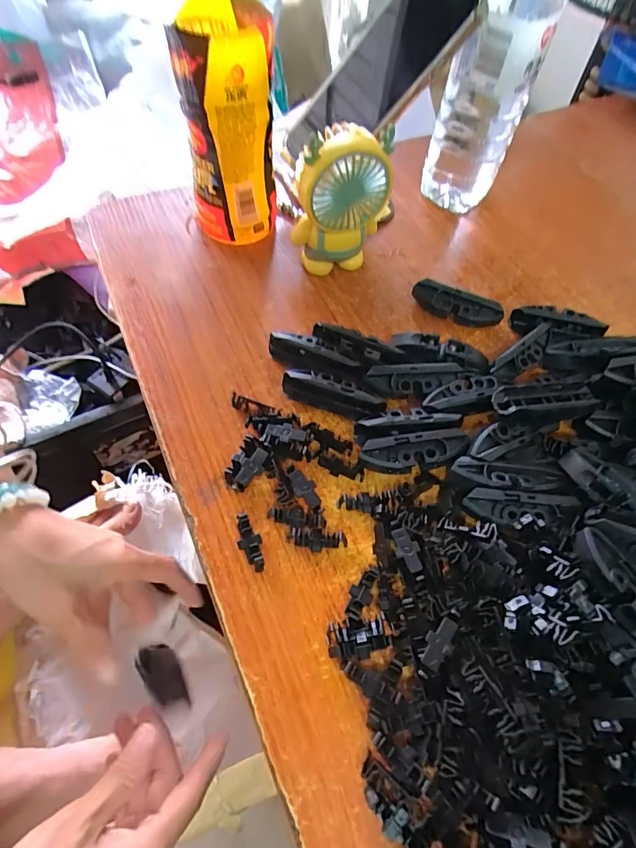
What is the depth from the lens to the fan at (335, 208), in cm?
35.8
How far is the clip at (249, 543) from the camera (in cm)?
27.1
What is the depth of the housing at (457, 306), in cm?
36.8
